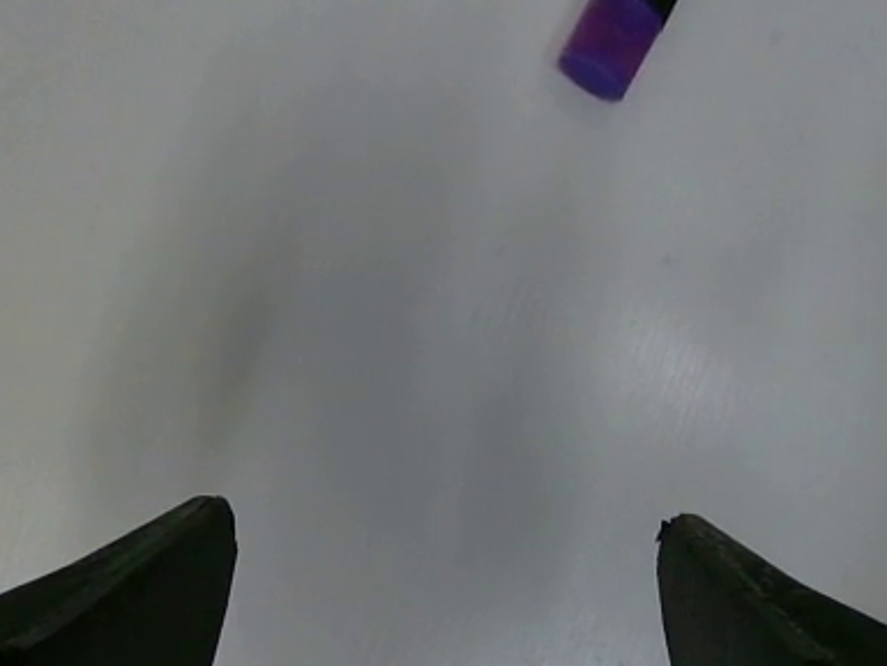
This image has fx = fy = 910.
How far in the gripper's pointing direction does the pink-black highlighter lie beyond the fingertips? Give it in centimeters. Return JSON.
Answer:
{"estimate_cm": 22.7}
how far sideways is the pink-black highlighter from the tool tip
Give it in centimeters. Return JSON. Positive means right.
Answer:
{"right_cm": 5.7}
